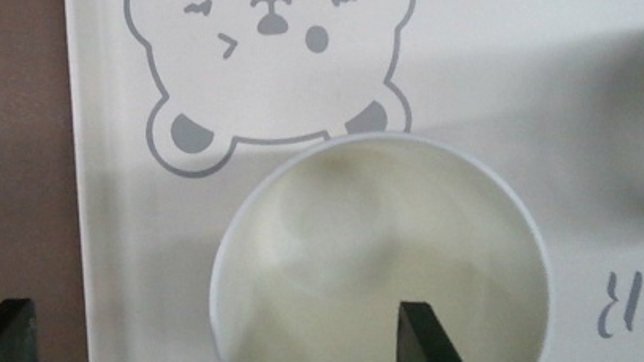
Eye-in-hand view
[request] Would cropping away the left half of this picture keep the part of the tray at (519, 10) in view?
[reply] yes
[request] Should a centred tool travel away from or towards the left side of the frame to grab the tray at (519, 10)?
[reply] away from
